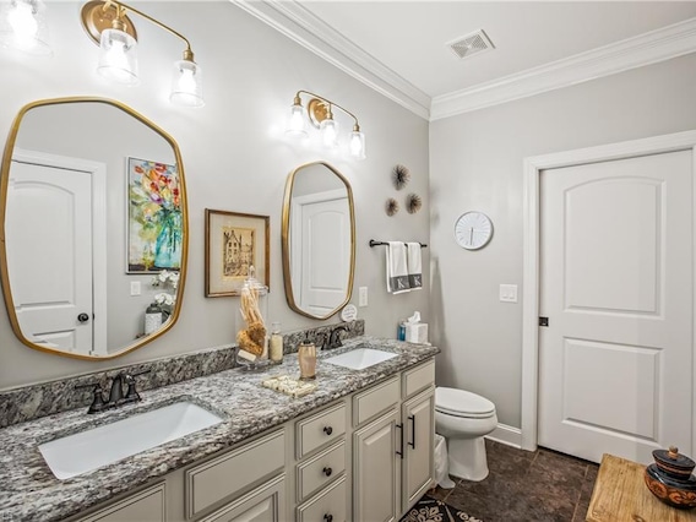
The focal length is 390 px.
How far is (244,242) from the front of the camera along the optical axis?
5.98ft

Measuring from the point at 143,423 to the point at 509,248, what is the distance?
8.23 ft

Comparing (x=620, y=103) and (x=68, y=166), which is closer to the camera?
(x=68, y=166)

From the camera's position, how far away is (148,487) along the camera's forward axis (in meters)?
0.95

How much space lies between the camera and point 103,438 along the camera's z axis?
1188mm

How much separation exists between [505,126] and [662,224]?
3.93 feet

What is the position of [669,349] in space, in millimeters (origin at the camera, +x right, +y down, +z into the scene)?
(1948, 538, 2327)

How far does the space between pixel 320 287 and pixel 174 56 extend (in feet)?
4.22

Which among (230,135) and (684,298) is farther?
(684,298)

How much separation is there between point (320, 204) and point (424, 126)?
4.82ft

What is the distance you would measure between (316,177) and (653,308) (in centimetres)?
221

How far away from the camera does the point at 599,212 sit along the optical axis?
255 cm

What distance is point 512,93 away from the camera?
2815mm

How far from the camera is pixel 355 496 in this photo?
161 cm

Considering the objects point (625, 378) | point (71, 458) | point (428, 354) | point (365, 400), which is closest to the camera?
point (71, 458)

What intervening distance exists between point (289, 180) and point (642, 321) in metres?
2.32

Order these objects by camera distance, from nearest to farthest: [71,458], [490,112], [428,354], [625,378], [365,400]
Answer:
1. [71,458]
2. [365,400]
3. [428,354]
4. [625,378]
5. [490,112]

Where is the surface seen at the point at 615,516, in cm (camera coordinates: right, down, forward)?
(83, 79, 119)

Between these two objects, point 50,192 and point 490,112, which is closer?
point 50,192

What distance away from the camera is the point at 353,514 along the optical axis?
1609 millimetres

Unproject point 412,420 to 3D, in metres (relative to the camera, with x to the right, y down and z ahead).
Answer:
(0.33, 0.81, 1.97)

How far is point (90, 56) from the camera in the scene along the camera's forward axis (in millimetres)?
1341

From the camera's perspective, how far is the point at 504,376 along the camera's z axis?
9.41 feet
